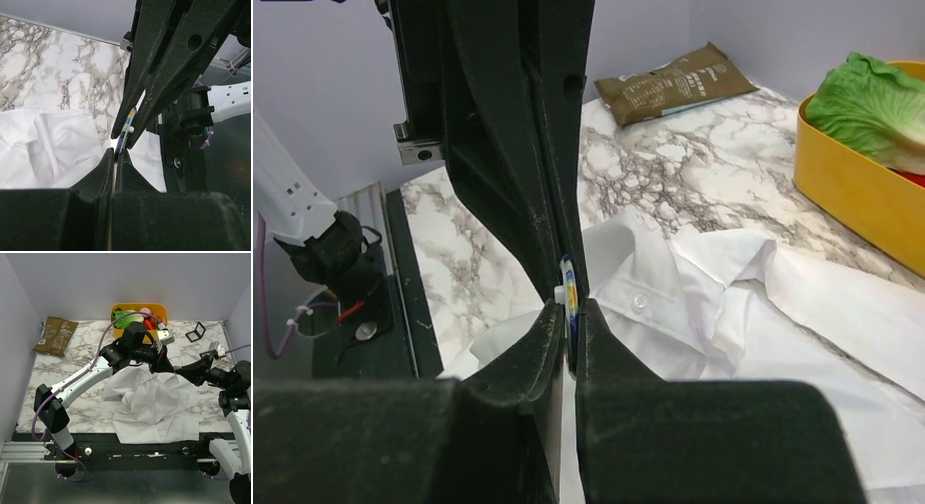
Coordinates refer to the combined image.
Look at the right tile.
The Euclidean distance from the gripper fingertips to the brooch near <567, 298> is 0.5 cm.
